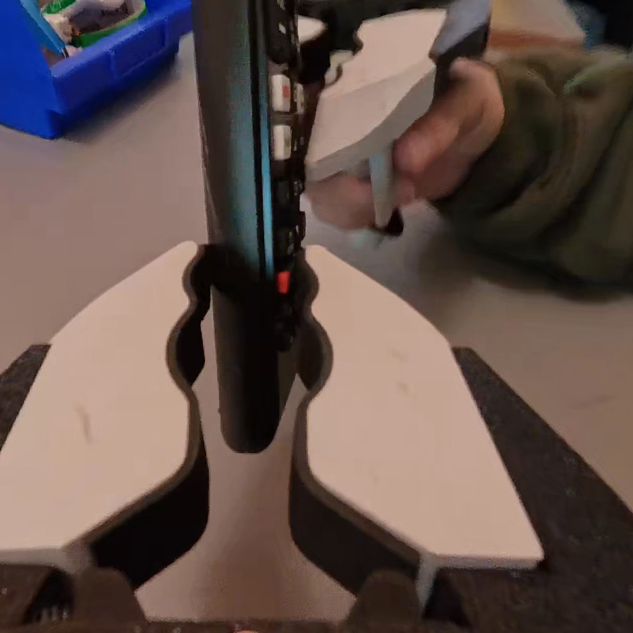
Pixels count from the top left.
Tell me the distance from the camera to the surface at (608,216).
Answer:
Its depth is about 30.0 cm.
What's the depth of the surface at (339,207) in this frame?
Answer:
It's 24.7 cm away.
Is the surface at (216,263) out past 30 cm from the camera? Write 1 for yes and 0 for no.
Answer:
0
